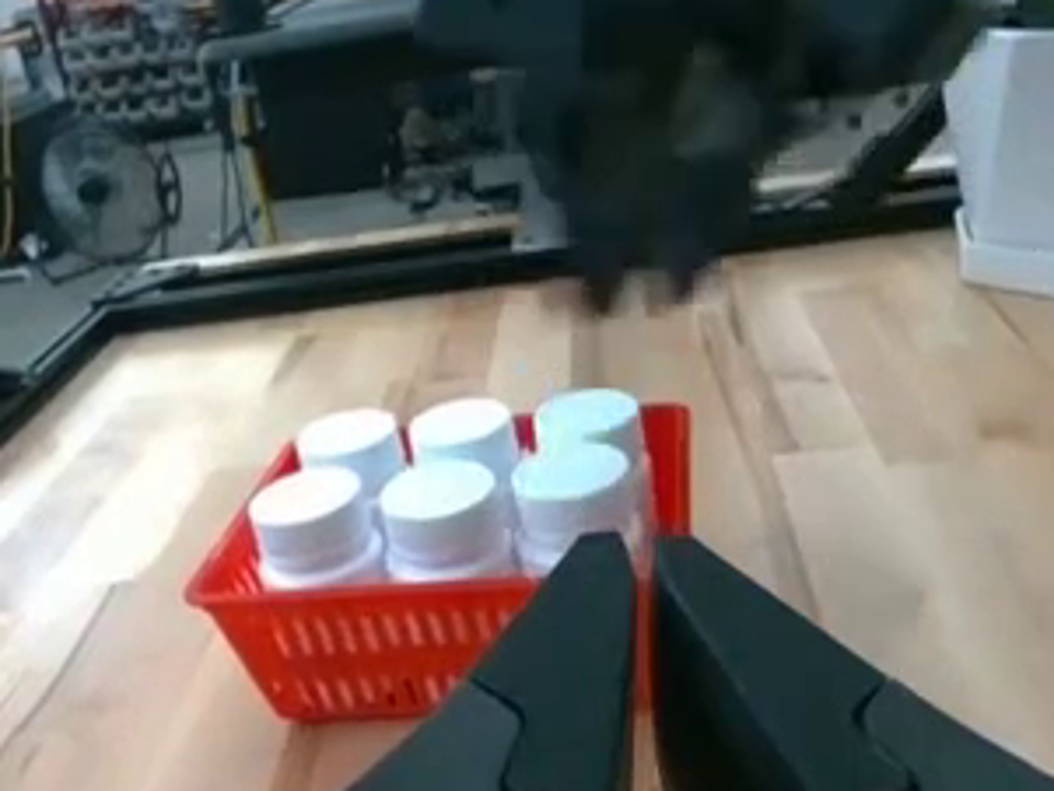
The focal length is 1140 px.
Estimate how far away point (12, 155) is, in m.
3.262
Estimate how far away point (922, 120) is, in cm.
72.1
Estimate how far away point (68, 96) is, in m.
3.393
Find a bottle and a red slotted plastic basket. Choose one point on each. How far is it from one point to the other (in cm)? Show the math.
Bottle: pixel (442, 519), depth: about 32.2 cm
Red slotted plastic basket: pixel (358, 652), depth: about 33.4 cm
Offset in the image plane: about 4.8 cm
Depth offset = 33.4 - 32.2 = 1.2 cm
Straight-line distance = sqrt(offset in the image plane^2 + depth offset^2) = sqrt(4.8^2 + 1.2^2) = 4.9 cm
